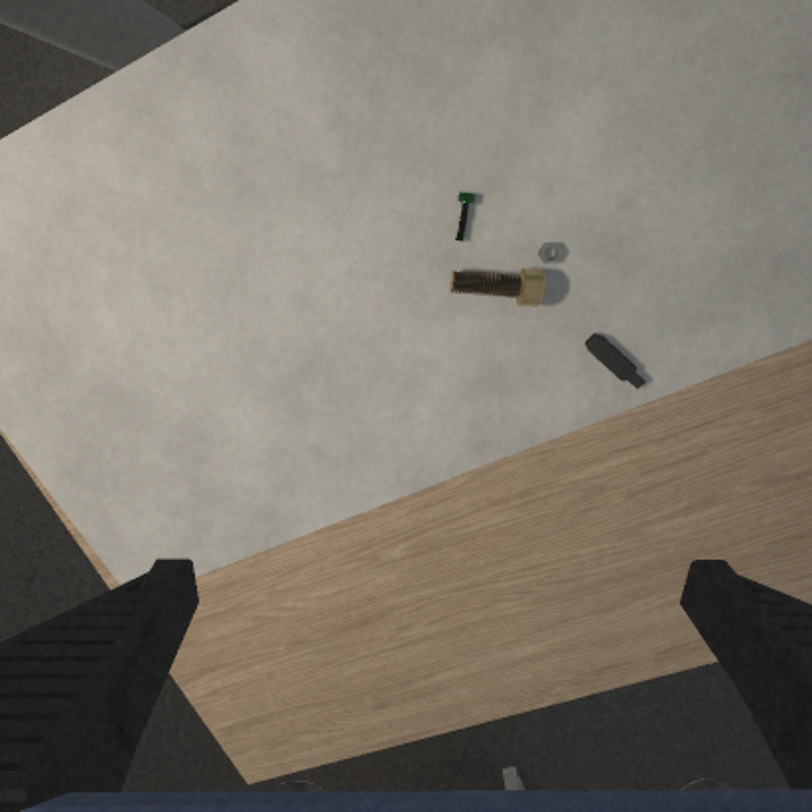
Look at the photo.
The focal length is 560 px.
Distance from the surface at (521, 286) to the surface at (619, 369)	0.096 m
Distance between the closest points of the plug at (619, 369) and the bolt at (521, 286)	0.048 m
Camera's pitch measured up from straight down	21°
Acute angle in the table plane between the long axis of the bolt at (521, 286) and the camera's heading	85°
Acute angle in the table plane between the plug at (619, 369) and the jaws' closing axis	39°
